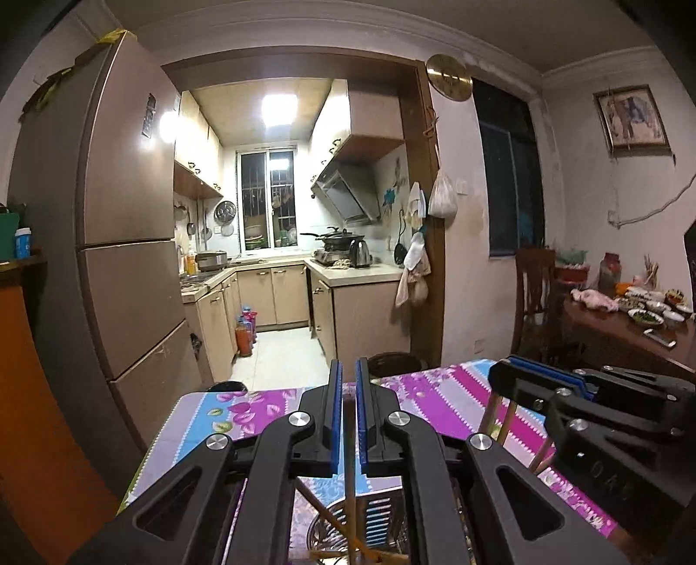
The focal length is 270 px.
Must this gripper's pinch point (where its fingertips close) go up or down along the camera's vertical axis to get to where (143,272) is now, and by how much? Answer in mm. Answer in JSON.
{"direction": "up", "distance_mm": 112}

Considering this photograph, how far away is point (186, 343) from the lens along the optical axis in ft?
3.22

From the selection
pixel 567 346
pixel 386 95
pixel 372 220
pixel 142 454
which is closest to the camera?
pixel 142 454

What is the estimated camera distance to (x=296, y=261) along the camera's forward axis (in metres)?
2.85

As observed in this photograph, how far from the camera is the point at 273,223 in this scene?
10.659 feet

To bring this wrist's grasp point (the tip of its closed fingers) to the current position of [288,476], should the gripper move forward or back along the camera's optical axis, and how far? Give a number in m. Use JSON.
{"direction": "back", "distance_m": 0.069}

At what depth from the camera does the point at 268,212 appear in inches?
125.91

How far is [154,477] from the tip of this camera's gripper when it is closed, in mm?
419

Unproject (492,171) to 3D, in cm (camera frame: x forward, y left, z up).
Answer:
(144.5, -95.7, 82.3)

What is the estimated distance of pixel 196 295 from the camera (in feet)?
4.58

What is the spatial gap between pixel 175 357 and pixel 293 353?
1.59 metres

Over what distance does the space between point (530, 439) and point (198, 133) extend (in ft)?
8.75

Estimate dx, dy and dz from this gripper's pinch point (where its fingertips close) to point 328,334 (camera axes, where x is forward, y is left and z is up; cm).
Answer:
(172.7, 12.9, -23.3)

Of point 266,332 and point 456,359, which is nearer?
point 456,359

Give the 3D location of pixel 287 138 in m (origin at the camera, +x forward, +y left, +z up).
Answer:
(2.873, 0.740, 1.959)

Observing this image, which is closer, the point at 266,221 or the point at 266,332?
the point at 266,332

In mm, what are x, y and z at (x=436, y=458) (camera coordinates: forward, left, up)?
(61, -25, -45)

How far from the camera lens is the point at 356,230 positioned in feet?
8.81

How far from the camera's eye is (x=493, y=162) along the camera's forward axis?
56.78 inches

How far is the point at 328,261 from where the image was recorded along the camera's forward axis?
212.6cm

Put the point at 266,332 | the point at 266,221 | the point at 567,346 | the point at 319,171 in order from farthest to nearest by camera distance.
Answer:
the point at 266,221, the point at 266,332, the point at 319,171, the point at 567,346

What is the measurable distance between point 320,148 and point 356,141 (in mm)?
885

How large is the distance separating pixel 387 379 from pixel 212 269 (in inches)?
98.07

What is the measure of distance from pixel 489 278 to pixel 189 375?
1.71 metres

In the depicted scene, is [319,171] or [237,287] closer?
[319,171]

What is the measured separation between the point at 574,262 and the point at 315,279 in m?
2.09

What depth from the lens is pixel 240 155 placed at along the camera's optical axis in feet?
9.52
